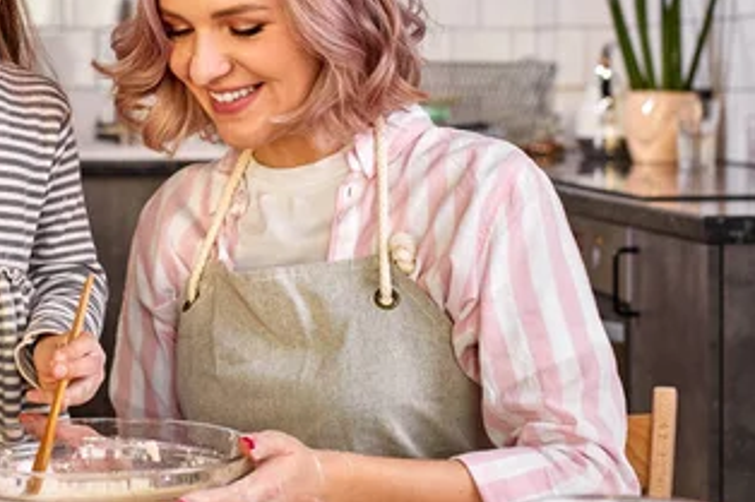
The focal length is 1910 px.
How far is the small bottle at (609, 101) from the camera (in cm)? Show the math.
Edges: (608, 43), (611, 159)
Real span: about 27.3 cm
Span in pixels = sqrt((611 - 608)^2 + (159 - 43)^2) = 116 px
Depth = focal length * real span / span in pixels = 1910 * 27.3 / 116 = 449.5 cm
